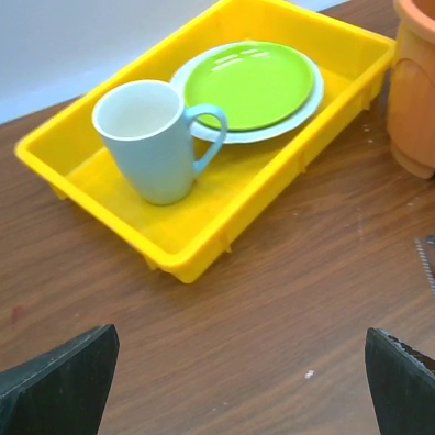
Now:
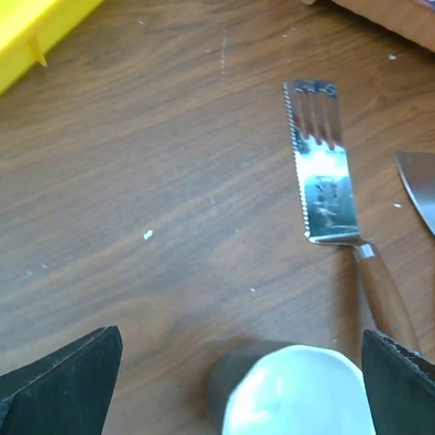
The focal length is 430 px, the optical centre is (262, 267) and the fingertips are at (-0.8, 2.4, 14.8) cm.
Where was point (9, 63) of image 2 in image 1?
[207, 252]
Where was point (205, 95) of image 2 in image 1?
[349, 257]
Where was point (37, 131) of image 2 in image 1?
[223, 298]
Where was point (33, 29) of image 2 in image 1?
[225, 227]
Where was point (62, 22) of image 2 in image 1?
[242, 222]
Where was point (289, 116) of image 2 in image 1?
[425, 265]
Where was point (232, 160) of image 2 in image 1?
[377, 306]
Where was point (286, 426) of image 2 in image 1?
out of view
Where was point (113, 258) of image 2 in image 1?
[281, 395]
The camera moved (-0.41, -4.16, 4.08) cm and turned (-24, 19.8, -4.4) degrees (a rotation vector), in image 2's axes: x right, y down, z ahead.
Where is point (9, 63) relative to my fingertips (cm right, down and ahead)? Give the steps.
Same point in image 1: (207, 252)
Lens distortion: too large to triangulate
Estimated depth ≈ 27.0 cm
Right of the camera ≈ -16.2 cm
Down from the camera ≈ -13.0 cm
From the fingertips = (right, down, depth) - fingertips = (-16.2, -13.0, 27.0) - (-0.8, 2.4, 14.8) = (-15.4, -15.4, 12.2) cm
Is that point where the fingertips would close? no
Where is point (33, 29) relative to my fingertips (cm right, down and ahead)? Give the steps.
Same point in image 1: (225, 227)
Lens distortion: too large to triangulate
Estimated depth ≈ 25.8 cm
Right of the camera ≈ -14.0 cm
Down from the camera ≈ -14.5 cm
From the fingertips = (right, down, depth) - fingertips = (-14.0, -14.5, 25.8) - (-0.8, 2.4, 14.8) = (-13.2, -16.9, 11.0) cm
Is that point where the fingertips would close? no
